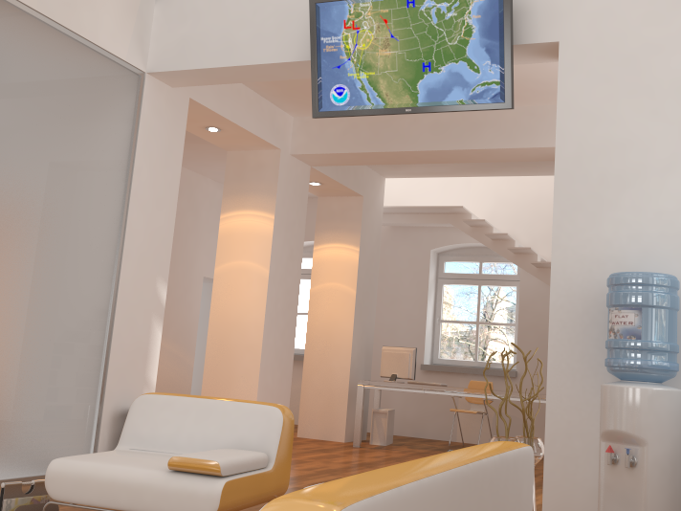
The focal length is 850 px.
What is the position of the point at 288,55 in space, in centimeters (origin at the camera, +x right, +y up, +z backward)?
(-37, 143, -603)

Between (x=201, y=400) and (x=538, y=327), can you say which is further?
(x=538, y=327)

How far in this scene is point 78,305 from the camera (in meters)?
5.96

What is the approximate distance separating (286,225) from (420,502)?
6983 millimetres

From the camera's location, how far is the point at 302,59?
5.98 metres

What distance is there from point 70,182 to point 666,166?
3.87 metres

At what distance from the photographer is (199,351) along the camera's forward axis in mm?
13027

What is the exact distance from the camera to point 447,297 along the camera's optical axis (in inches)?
556

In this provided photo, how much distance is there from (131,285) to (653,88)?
394cm

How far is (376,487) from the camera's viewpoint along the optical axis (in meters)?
1.63

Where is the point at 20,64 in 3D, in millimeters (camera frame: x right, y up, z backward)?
(-2034, 1214, -5389)

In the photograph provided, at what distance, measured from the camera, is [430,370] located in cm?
1189

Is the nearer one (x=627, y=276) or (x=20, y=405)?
(x=627, y=276)

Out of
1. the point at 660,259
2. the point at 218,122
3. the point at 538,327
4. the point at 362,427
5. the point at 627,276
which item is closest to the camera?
the point at 627,276

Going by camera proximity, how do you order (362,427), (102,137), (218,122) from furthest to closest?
(362,427), (218,122), (102,137)

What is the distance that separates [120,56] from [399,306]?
682 cm

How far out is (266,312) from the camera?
8372 mm

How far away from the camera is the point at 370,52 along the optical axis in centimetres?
558

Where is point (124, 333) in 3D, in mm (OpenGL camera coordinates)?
(-1606, -578, -6397)

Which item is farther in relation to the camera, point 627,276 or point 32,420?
point 32,420

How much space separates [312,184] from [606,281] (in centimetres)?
555

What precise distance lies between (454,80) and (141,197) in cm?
262

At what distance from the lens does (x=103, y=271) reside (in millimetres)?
6185
